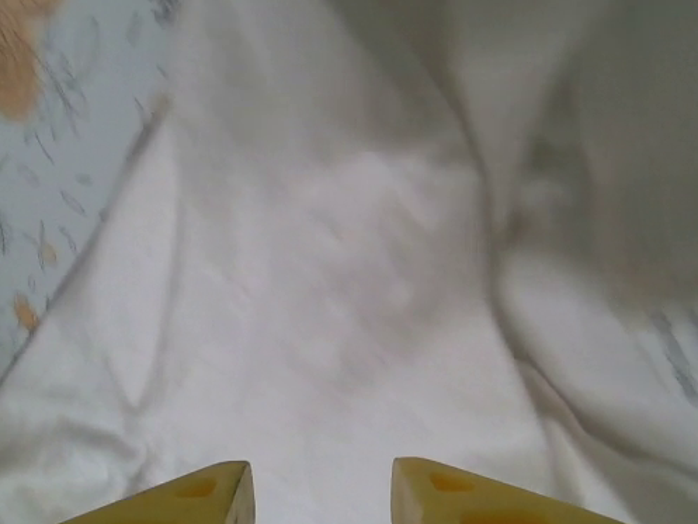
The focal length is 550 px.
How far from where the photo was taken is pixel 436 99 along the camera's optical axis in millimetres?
126

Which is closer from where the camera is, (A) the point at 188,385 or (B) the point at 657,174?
(B) the point at 657,174

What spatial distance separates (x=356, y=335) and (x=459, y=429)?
0.133ft

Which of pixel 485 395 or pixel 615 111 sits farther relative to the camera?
pixel 485 395

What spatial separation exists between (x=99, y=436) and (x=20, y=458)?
0.10m

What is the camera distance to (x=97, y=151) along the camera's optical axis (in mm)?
182

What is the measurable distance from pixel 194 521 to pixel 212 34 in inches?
4.83

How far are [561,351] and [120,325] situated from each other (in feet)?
0.54

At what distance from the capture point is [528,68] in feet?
0.38

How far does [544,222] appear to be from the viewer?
0.13 meters

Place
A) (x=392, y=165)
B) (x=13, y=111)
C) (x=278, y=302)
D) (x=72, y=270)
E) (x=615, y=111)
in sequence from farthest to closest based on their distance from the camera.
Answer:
(x=72, y=270)
(x=13, y=111)
(x=278, y=302)
(x=392, y=165)
(x=615, y=111)

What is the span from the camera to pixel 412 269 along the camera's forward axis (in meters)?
0.15

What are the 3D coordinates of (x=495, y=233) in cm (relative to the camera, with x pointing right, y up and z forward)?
(3.5, 0.7, 13.3)

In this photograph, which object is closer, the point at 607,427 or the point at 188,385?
the point at 607,427

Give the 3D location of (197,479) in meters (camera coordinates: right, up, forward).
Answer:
(-0.023, -0.033, 0.080)

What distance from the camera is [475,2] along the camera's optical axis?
115 millimetres

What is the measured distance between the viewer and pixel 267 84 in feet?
0.47

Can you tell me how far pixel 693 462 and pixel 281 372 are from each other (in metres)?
0.12

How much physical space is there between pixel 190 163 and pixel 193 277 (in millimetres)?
40

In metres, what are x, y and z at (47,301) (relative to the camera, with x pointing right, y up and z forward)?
(-0.134, -0.017, 0.234)

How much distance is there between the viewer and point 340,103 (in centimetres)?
13.7

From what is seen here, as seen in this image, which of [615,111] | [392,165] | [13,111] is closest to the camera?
[615,111]

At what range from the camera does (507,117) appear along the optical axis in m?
0.12
